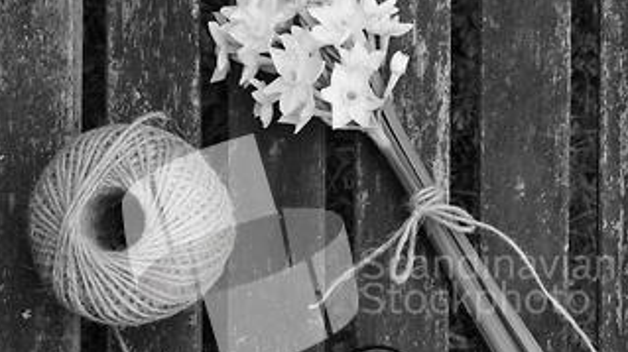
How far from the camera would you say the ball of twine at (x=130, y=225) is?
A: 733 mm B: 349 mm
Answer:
A: 733 mm
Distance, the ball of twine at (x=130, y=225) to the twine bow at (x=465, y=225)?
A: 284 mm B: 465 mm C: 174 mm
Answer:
C: 174 mm
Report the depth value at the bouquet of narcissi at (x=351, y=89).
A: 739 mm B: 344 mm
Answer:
A: 739 mm
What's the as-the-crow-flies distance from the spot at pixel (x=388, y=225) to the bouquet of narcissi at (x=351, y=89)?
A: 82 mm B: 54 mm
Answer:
A: 82 mm
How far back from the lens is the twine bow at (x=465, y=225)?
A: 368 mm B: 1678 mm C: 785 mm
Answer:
C: 785 mm
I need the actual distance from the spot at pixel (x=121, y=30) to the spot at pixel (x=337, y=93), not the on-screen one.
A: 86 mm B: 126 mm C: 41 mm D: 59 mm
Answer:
B: 126 mm
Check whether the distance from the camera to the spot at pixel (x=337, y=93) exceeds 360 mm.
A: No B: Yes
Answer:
B: Yes
